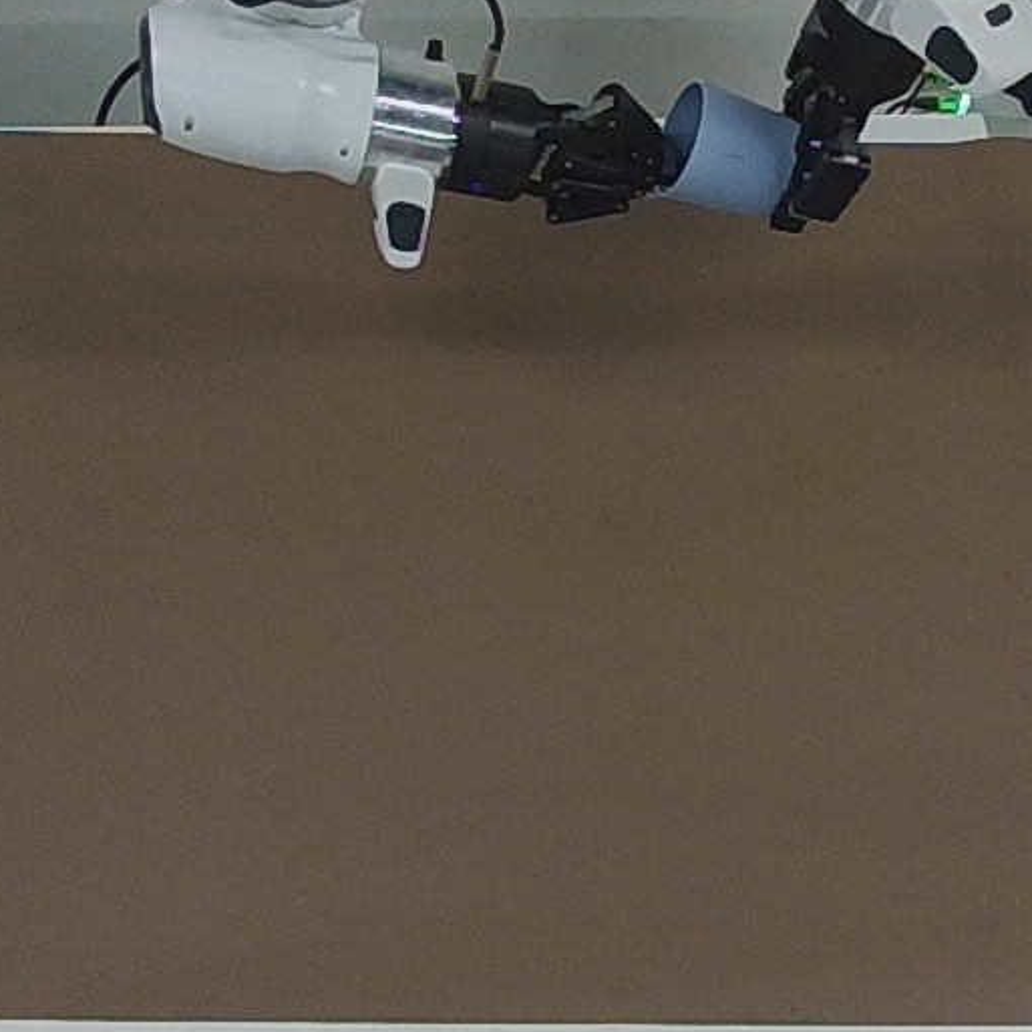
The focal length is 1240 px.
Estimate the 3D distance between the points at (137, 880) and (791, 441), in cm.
58.3
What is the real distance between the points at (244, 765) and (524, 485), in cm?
29.6
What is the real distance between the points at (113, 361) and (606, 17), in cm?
107.0
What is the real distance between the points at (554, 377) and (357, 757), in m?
0.36
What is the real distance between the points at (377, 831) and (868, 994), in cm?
34.0
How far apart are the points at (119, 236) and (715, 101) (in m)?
0.66
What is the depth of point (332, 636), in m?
0.93
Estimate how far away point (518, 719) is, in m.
0.90
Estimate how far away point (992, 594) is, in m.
0.96
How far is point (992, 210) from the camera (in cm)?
118.8
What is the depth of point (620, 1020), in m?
0.78
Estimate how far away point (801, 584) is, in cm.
96.2
